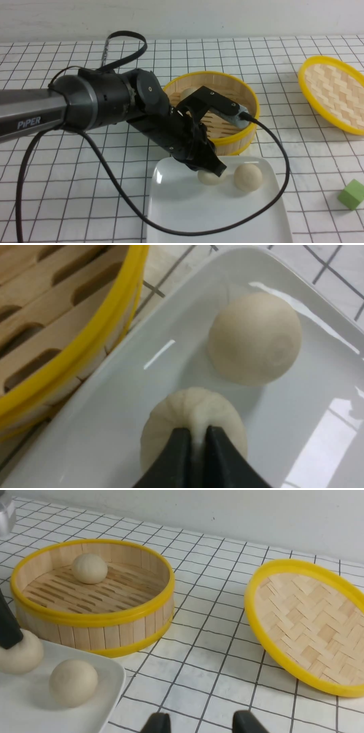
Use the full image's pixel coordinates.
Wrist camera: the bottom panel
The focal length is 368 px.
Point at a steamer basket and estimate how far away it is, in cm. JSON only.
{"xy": [92, 620], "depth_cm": 43.9}
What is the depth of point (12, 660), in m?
0.395
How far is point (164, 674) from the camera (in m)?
0.458
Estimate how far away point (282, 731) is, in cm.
39.9
